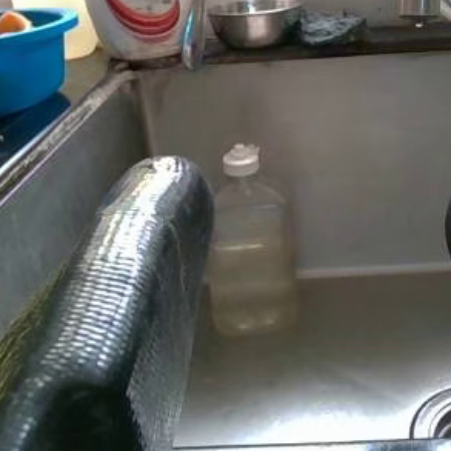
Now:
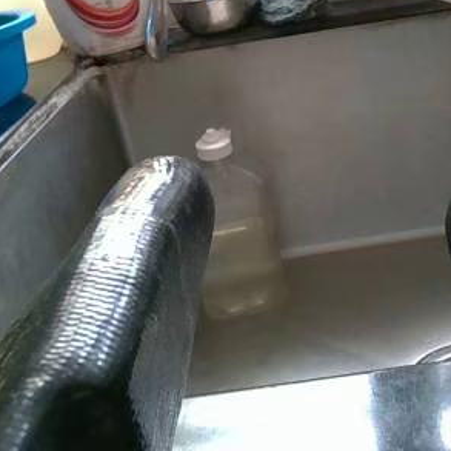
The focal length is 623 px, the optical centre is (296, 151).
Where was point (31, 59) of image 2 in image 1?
[68, 57]
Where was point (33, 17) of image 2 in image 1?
[75, 19]
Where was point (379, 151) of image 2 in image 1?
[403, 181]
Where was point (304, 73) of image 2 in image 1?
[336, 96]
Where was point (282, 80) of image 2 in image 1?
[314, 101]
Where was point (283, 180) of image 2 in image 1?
[305, 201]
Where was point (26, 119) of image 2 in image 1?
[61, 120]
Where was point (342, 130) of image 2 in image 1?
[369, 156]
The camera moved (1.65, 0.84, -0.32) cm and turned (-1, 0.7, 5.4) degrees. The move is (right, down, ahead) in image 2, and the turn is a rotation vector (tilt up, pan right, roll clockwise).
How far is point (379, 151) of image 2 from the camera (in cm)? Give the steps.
Match in image 1: (403, 181)
Lens distortion: small
Without the rotation = (403, 181) rotated by (1, -0.7, -5.4) degrees = (397, 160)
Shift in x = 397 - 379 = 18 px
Pixels from centre = 397 - 296 = 101 px
Depth = (focal length * move right - pixels from centre * move ahead) / shift = (623 * 1.65 - 101 * (-0.32)) / 18 = (1027.95 - (-32.32)) / 18 = 1060.27 / 18 = 58.9 cm
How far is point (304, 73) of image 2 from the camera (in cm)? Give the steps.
Match in image 1: (336, 96)
Lens distortion: small
Without the rotation = (336, 96) rotated by (1, -0.7, -5.4) degrees = (323, 82)
Shift in x = 323 - 304 = 19 px
Pixels from centre = 323 - 296 = 27 px
Depth = (focal length * move right - pixels from centre * move ahead) / shift = (623 * 1.65 - 27 * (-0.32)) / 19 = (1027.95 - (-8.64)) / 19 = 1036.59 / 19 = 54.6 cm
